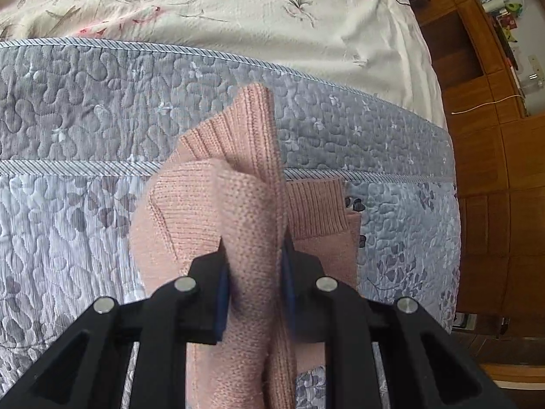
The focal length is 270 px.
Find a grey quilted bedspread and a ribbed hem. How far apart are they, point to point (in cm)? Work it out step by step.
Grey quilted bedspread: at (35, 144), depth ≈ 22.5 cm
Ribbed hem: at (315, 209), depth ≈ 34.9 cm
Gap across the image ≈ 34.0 cm
Depth gap = 34.9 − 22.5 = 12.4 cm
Straight-line distance = √(gap across the image² + depth gap²) = √(34.0² + 12.4²) = 36.2 cm
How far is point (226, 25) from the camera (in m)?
0.332
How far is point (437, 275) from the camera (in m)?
0.508
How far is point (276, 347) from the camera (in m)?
0.097
